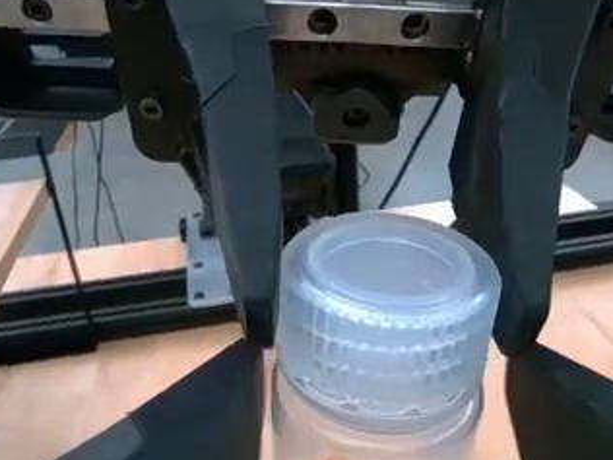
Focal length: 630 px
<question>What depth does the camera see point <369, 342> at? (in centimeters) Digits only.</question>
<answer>7.7</answer>
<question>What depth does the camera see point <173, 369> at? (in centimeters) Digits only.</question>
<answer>47.7</answer>
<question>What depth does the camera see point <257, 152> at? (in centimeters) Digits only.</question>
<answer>9.4</answer>
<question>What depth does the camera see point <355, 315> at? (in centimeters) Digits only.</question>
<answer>7.6</answer>
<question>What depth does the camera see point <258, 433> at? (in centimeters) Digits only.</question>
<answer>10.4</answer>
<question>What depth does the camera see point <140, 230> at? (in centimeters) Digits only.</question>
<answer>262.8</answer>
